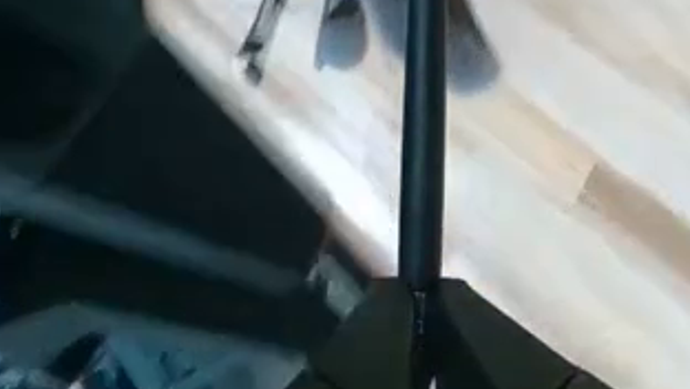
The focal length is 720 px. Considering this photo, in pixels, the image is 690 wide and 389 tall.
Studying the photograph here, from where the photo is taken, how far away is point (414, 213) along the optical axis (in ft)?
0.374

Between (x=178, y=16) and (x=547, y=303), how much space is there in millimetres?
429

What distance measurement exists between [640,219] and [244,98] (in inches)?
14.76

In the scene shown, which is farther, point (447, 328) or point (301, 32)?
point (301, 32)

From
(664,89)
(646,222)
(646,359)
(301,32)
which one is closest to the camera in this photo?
(664,89)

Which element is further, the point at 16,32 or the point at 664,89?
the point at 664,89

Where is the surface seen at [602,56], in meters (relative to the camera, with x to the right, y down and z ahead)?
(0.110, -0.059, 0.303)

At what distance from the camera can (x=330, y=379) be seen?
0.072 metres

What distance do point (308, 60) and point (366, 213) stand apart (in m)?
0.117

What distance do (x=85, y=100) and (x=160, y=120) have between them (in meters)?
0.012

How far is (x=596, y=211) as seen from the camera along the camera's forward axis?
342mm

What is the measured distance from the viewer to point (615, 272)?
13.72 inches

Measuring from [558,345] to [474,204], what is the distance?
94 mm

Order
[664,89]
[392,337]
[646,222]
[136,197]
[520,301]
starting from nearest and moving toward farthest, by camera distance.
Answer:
1. [392,337]
2. [136,197]
3. [664,89]
4. [646,222]
5. [520,301]

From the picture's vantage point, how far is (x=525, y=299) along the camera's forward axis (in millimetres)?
415

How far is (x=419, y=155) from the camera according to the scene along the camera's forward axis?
0.115 metres

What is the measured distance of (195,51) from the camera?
0.654 meters

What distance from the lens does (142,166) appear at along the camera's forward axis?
113 mm

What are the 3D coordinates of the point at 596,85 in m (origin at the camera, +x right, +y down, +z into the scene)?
(0.111, -0.048, 0.313)

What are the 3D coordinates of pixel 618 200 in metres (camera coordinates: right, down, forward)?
(0.126, 0.003, 0.328)

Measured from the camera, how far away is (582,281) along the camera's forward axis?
369 mm

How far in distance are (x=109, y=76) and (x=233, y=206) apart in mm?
29
